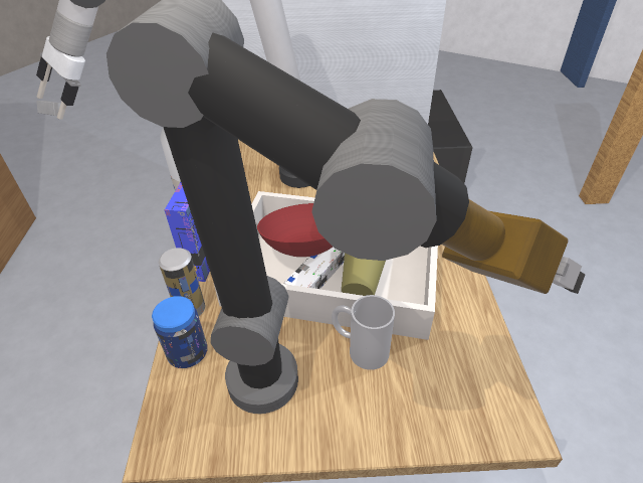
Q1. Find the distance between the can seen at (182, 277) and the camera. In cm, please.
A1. Somewhere near 76 cm.

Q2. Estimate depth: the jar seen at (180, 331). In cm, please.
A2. It's roughly 70 cm from the lens.

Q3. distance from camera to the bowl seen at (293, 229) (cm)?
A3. Its depth is about 96 cm.

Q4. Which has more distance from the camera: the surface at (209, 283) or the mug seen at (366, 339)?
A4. I think the surface at (209, 283).

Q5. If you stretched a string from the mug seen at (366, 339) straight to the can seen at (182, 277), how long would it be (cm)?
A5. Around 32 cm.

